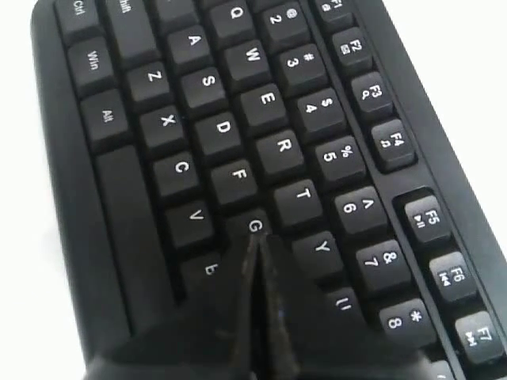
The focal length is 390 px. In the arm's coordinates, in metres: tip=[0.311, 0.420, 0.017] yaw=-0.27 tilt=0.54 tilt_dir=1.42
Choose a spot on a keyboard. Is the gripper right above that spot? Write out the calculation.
Keyboard: pixel (208, 122)
Where the gripper would land: (258, 281)
Error right in the image ~ -0.019 m
Error up in the image ~ 0.055 m
Image right, in the arm's axes = (cos(yaw), sin(yaw)) = (cos(-0.27), sin(-0.27)) = (0.964, -0.267)
Image up, in the arm's axes = (-sin(yaw), cos(yaw)) = (0.267, 0.964)
Move = error right * image right + error up * image up = -0.019 * (0.964, -0.267) + 0.055 * (0.267, 0.964) = (-0.004, 0.058) m
New position = tip + move = (0.311, 0.420) + (-0.004, 0.058) = (0.307, 0.478) m
Length of the move = sqrt((-0.004)**2 + 0.058**2) = 0.058 m
Lined up (within 0.02 m)? 0.058 >= 0.02, so no
